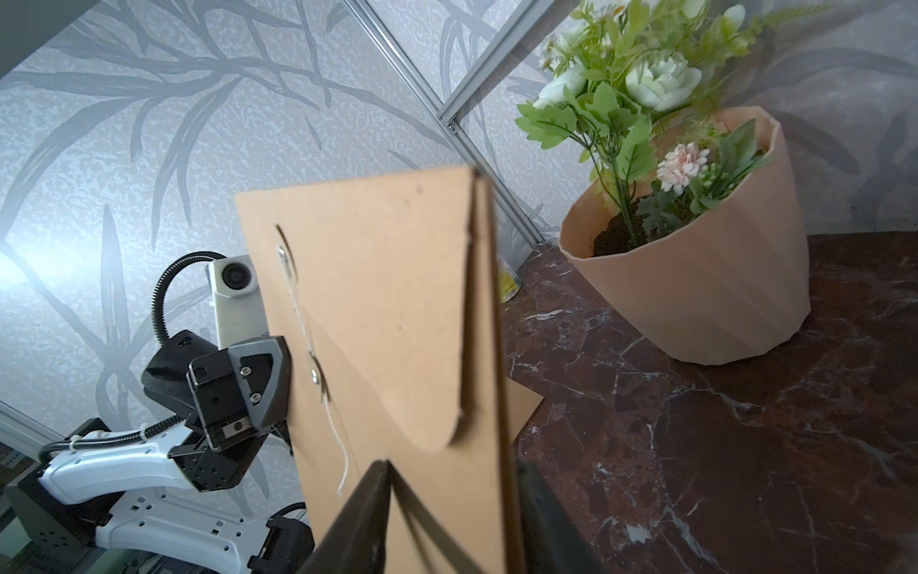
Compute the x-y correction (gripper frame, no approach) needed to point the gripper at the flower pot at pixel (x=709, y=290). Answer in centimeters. right: 22.4 / down: 3.8
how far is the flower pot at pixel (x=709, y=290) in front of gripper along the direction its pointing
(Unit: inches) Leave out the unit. 7.4
